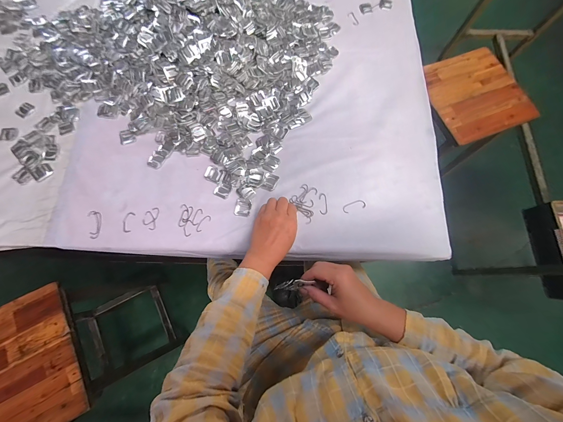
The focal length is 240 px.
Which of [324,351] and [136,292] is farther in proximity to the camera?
[136,292]

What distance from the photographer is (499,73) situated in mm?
775

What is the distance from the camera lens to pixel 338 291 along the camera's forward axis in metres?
0.35

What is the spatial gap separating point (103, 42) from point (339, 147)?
0.60 m

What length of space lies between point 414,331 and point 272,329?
0.909 ft

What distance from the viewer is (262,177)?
1.621 ft

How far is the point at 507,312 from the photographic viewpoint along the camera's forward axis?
1199 mm

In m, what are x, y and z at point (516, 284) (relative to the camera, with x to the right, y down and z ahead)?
(1.088, 0.343, 1.127)

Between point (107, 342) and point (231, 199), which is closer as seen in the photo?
point (231, 199)

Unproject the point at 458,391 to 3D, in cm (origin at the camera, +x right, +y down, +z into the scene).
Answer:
(16.9, 17.2, 23.2)

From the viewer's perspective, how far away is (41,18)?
599 millimetres

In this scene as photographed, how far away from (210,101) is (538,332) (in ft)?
5.70

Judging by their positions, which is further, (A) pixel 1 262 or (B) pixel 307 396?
(A) pixel 1 262

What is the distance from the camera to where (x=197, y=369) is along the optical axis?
29.6 centimetres

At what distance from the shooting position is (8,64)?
1.831 feet

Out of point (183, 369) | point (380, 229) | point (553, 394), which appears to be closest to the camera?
point (553, 394)

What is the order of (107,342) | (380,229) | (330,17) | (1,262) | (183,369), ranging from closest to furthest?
(183,369)
(380,229)
(330,17)
(107,342)
(1,262)

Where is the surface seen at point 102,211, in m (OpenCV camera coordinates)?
(-0.350, 0.000, 0.476)

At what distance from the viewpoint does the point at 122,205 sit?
1.562ft

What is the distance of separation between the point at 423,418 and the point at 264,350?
0.973 ft

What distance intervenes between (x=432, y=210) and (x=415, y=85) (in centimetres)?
29.9

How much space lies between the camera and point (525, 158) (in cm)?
102.4

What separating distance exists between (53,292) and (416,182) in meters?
0.86
